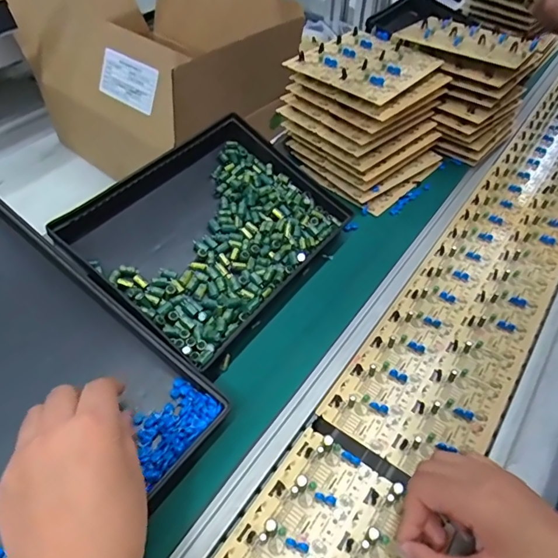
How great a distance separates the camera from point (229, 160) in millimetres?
479

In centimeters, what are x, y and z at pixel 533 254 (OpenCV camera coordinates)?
(26.8, -2.6, 48.6)

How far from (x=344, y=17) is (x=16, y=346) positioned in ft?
3.326

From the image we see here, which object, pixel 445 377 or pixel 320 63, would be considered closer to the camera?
pixel 445 377

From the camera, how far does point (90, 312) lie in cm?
37.2

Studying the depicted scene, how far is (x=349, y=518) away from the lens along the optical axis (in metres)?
0.313

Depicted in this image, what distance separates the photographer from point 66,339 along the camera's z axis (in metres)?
0.362

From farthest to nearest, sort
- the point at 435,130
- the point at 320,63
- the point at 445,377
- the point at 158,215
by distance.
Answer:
the point at 435,130, the point at 320,63, the point at 158,215, the point at 445,377

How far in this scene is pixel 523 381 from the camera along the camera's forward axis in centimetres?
38.5

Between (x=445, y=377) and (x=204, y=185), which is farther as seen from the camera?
(x=204, y=185)

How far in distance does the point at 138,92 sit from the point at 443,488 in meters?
0.555

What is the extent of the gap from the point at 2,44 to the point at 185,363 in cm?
64.9

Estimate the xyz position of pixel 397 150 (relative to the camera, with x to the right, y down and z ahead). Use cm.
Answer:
(13.2, -14.3, 51.5)

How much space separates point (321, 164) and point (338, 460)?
1.058ft

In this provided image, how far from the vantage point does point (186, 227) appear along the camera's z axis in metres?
0.430

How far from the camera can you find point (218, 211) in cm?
44.4

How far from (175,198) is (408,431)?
0.296 m

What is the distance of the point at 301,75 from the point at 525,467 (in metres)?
0.403

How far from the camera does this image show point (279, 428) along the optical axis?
13.50 inches

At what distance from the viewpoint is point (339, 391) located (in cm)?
37.7

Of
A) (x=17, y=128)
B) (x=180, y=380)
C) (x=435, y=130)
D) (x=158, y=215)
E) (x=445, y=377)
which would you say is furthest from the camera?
(x=17, y=128)

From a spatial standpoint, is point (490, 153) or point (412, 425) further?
point (490, 153)

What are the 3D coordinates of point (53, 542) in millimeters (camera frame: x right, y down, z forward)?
(-99, 115, 203)
